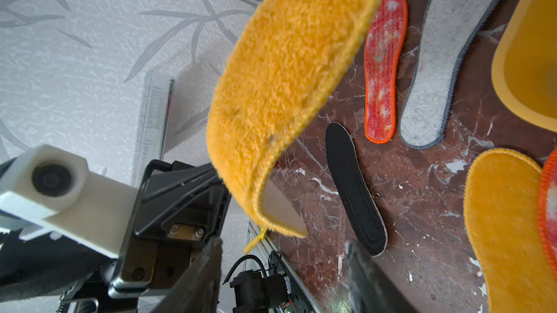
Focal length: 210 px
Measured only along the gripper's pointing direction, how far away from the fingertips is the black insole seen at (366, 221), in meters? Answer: 0.19 m
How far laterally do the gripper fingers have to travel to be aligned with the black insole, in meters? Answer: Right 0.14 m
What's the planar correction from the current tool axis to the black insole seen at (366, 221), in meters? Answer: Right 0.14 m; down 0.20 m
